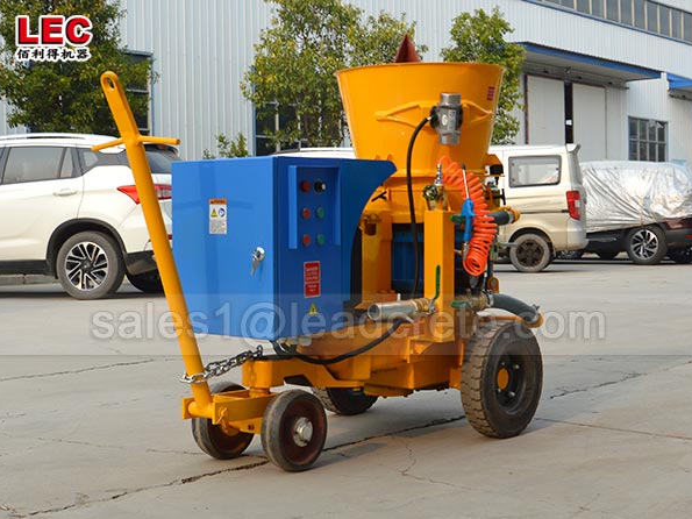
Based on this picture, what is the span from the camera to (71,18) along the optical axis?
59.2 feet

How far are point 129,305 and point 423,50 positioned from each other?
615 inches

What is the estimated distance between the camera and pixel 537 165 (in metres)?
18.4

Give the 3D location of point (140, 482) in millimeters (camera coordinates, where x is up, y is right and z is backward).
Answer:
(-1011, -934, -4898)

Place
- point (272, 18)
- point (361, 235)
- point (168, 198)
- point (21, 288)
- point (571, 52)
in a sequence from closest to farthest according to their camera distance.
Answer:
point (361, 235)
point (168, 198)
point (21, 288)
point (272, 18)
point (571, 52)

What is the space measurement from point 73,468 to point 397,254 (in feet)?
6.39

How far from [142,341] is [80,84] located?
32.2ft

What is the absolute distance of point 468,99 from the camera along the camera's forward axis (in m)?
5.79

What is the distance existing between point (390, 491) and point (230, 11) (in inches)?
831

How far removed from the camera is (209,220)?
5.02m

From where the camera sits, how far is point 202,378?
16.1 feet

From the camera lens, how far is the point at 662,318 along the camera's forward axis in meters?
11.2

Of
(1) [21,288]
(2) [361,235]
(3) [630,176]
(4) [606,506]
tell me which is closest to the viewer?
(4) [606,506]

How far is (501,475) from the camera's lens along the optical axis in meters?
4.97

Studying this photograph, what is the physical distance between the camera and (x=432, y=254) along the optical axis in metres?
5.47

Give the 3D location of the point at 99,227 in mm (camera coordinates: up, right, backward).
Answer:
(377, -2909, -12733)

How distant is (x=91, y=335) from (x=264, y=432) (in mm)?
5184

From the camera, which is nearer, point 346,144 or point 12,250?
point 12,250

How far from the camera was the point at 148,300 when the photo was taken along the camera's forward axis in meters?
13.0

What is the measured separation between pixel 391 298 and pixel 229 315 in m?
0.99

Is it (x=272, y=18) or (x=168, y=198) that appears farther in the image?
(x=272, y=18)

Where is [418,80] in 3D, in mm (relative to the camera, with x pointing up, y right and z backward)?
(943, 381, -5699)

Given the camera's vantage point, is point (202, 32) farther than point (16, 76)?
Yes
